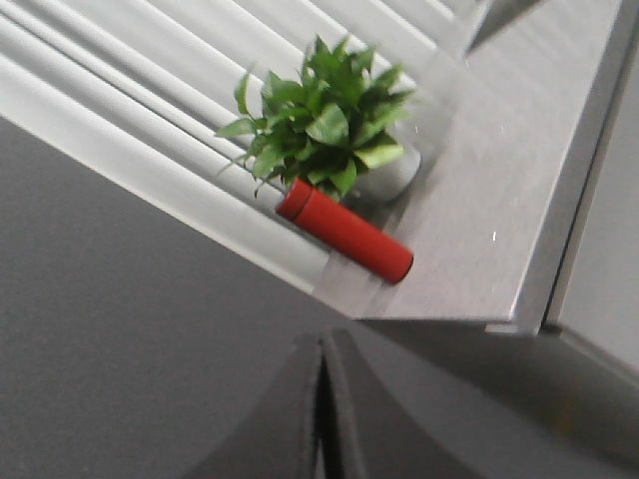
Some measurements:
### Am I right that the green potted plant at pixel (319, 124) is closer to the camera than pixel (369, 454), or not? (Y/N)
N

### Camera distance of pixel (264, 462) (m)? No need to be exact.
It's about 0.06 meters away.

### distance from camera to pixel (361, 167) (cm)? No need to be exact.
Roughly 84 centimeters from the viewpoint.

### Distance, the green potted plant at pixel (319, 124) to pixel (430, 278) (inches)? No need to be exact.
Estimated: 13 inches.

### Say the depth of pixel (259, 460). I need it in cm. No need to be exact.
Depth: 7 centimeters.

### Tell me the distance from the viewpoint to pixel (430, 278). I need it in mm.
682 millimeters from the camera.

